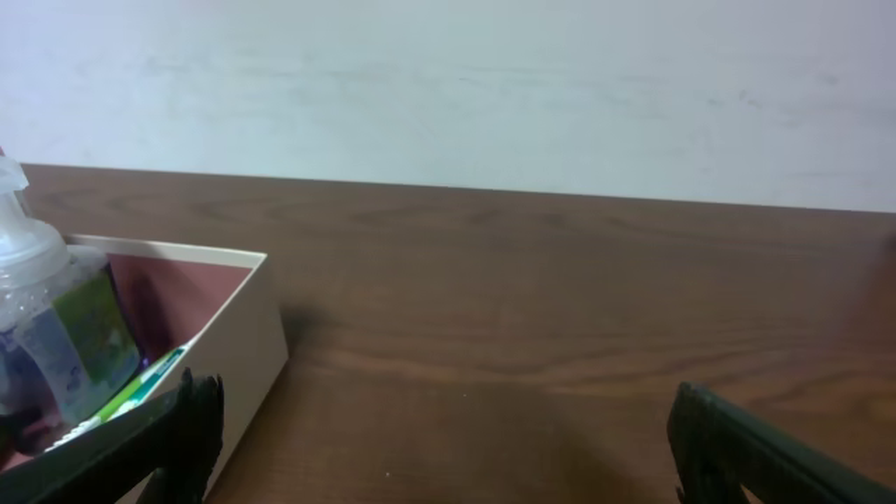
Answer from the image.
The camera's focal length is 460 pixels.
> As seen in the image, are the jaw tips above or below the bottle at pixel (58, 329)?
In the image, the jaw tips are below the bottle at pixel (58, 329).
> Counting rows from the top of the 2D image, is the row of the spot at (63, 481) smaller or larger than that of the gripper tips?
The row number is larger for the spot at (63, 481).
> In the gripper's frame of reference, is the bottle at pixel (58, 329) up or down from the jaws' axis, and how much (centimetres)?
It's 6.7 centimetres down.
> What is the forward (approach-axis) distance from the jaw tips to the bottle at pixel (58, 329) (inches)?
About 5.0 inches along the axis.
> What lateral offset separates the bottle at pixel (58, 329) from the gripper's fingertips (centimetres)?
Probably 20.6 centimetres left.
